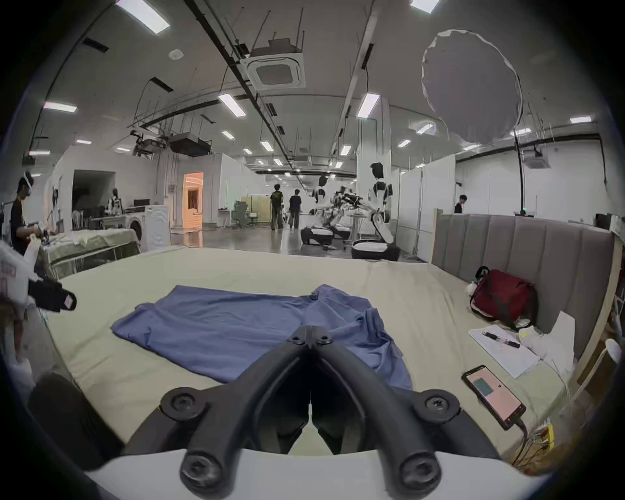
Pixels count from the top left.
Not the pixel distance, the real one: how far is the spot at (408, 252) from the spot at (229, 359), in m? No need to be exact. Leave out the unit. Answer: 3.84
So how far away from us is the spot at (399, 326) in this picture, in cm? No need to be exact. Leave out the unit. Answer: 43
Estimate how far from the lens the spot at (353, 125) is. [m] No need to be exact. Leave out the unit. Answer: 6.17
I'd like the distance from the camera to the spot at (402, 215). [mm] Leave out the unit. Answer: 3787
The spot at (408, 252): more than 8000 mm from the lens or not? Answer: No
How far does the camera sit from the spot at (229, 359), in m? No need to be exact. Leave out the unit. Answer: 0.28
